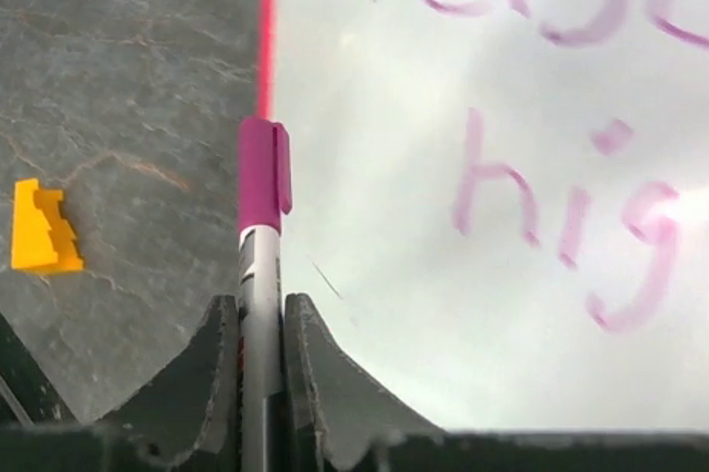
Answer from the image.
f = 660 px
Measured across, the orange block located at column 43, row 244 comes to 4 centimeters.
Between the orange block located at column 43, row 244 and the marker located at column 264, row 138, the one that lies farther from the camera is the orange block.
